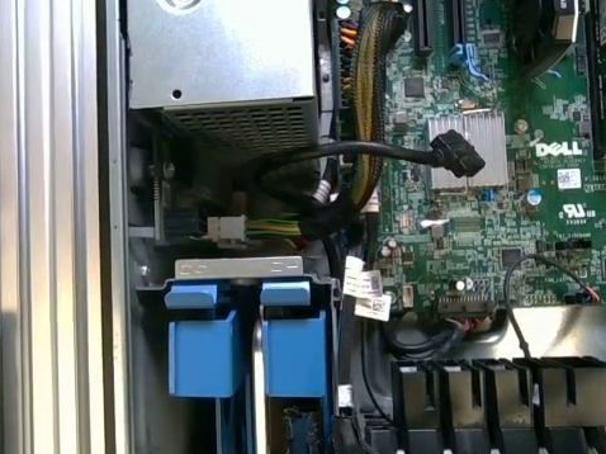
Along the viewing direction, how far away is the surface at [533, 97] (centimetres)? Approximately 30.8 cm.
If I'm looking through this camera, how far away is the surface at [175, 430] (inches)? Close to 8.0 in.
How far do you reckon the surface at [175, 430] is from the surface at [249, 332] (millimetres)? Somewhere around 64 mm.
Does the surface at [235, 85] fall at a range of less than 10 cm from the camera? no
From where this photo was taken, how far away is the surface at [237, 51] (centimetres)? Estimated at 16.6 cm.
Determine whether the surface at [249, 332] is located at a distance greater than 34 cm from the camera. no
